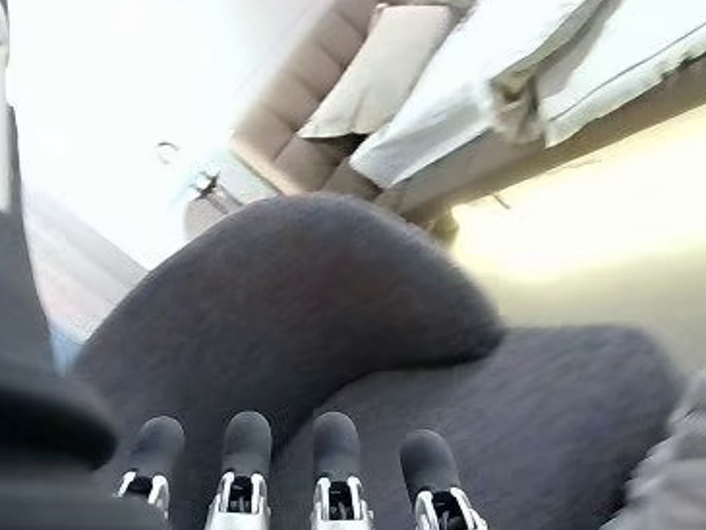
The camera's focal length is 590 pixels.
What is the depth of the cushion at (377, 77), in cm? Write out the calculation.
True span ≈ 62.6 cm
Edges: (339, 136), (426, 6)
Span in pixels = √((426 − 339)² + (136 − 6)²) = 156 px
Depth = focal length × true span / span in pixels = 590 × 62.6 / 156 = 236.8 cm
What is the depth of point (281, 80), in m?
2.481
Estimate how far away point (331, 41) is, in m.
2.588
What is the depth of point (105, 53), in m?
2.162
